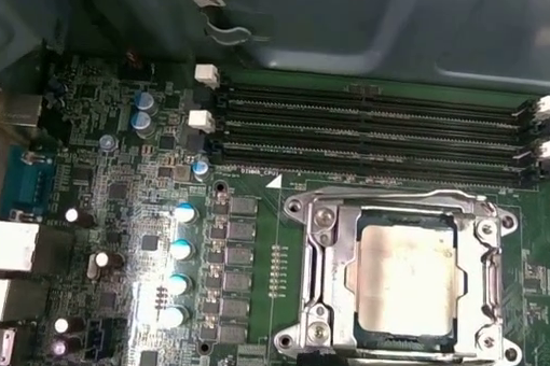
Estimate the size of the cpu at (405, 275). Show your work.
True size ≈ 4.5 cm
Edges: (404, 335), (407, 225)
Apparent size = √((407 - 404)² + (335 - 225)²) = 110 px
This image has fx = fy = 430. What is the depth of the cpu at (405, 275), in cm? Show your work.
Distance = focal length · true size / apparent size = 430 · 4.5 / 110 = 17.6 cm
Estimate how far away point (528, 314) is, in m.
0.184
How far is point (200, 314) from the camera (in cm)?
17.6
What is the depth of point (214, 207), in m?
0.184
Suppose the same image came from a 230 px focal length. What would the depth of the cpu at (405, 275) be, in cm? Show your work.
Distance = focal length · true size / apparent size = 230 · 4.5 / 110 = 9.4 cm
